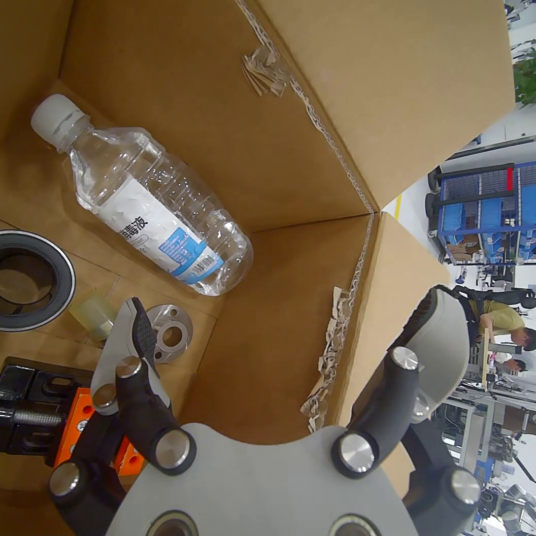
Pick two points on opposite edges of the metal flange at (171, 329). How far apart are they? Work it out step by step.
True size ≈ 5.3 cm
Edge pixels: (168, 304), (176, 358)
Size in pixels = √((176 − 168)² + (358 − 304)²) = 55 px
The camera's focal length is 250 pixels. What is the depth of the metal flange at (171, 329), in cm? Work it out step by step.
Depth = focal length × true size / size in pixels = 250 × 5.3 / 55 = 24.1 cm
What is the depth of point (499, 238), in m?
2.85
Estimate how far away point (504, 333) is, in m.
2.36
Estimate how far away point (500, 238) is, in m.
2.94
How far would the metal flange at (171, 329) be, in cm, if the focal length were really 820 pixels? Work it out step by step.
Depth = focal length × true size / size in pixels = 820 × 5.3 / 55 = 79.0 cm
